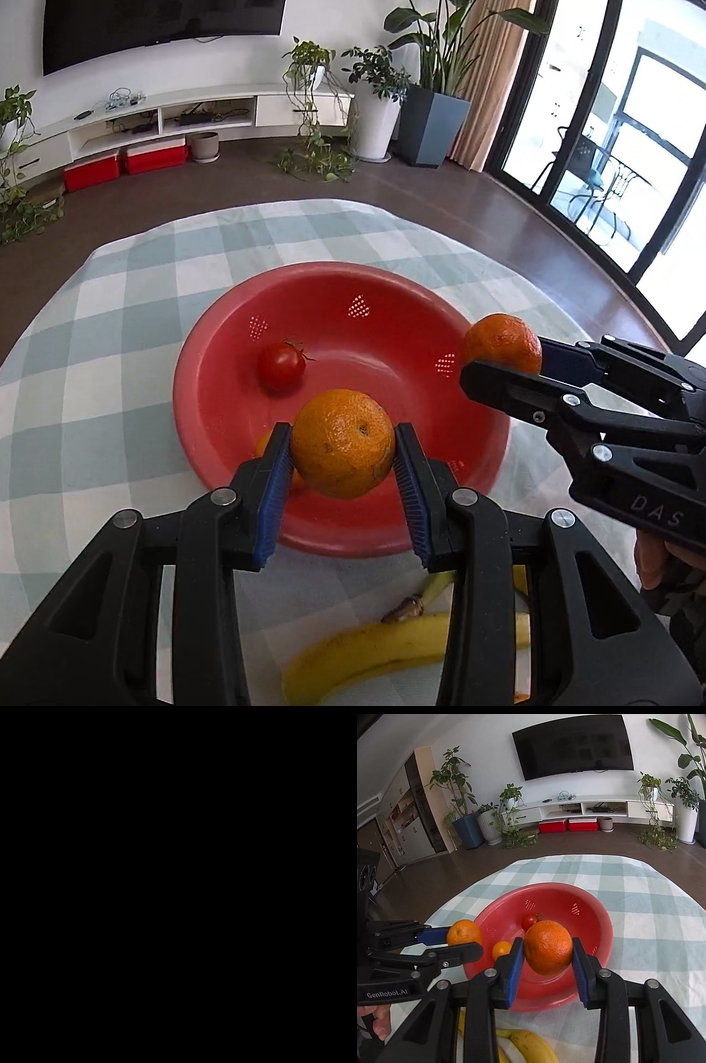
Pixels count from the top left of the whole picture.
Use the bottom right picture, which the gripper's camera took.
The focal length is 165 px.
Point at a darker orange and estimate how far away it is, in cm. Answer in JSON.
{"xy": [549, 948], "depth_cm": 9.6}
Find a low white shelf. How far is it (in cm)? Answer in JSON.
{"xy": [600, 808], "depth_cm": 161.5}
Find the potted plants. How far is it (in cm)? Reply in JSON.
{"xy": [455, 795], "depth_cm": 184.9}
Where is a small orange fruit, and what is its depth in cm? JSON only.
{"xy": [501, 949], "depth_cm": 21.4}
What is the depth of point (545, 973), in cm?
10.0
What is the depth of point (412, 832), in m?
2.488
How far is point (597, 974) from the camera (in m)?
0.072
